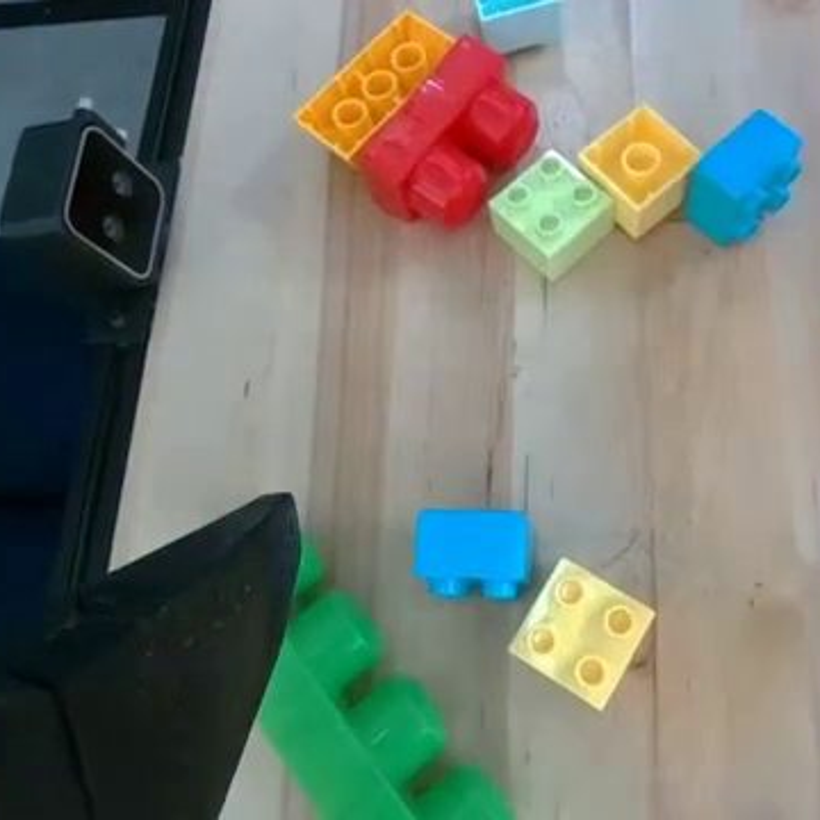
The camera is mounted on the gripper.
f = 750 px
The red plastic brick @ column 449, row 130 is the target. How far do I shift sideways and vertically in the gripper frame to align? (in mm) Left 34 mm / up 55 mm.
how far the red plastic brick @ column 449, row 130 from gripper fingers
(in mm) 198 mm.
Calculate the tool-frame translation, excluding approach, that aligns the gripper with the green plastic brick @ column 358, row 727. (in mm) Left 54 mm / down 100 mm.
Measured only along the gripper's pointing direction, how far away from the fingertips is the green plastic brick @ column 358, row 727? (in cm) 6.6 cm.
